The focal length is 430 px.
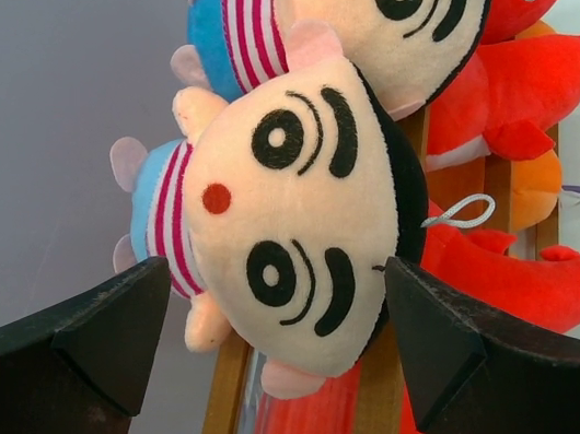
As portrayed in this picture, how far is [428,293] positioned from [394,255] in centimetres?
5.0

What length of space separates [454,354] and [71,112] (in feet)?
1.298

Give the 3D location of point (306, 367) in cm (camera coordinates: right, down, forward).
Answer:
(0.7, 5.8, 16.3)

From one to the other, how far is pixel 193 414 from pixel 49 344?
1.429 ft

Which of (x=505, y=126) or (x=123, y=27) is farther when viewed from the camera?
(x=123, y=27)

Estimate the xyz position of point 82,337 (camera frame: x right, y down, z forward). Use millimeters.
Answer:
(-42, 25, 87)

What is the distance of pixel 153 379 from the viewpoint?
0.424 metres

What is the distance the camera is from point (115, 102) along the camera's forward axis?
0.429 meters

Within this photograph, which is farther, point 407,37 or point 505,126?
point 505,126

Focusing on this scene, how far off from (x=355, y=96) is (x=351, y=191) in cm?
3.6

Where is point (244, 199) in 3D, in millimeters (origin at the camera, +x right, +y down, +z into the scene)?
(-16, -6, 148)

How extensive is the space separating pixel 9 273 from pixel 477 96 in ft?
1.186

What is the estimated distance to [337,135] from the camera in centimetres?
14.7

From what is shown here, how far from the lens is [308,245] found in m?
0.147

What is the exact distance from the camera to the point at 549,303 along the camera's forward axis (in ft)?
0.827

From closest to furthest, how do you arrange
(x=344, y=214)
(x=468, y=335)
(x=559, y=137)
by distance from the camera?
(x=468, y=335)
(x=344, y=214)
(x=559, y=137)

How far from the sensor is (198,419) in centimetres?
46.8

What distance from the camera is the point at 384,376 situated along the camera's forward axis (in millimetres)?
198

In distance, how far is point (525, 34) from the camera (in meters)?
0.367

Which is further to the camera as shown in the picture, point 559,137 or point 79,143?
point 559,137

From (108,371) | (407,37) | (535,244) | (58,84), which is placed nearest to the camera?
(108,371)

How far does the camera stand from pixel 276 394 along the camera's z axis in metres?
0.184

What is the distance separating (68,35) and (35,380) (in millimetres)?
407
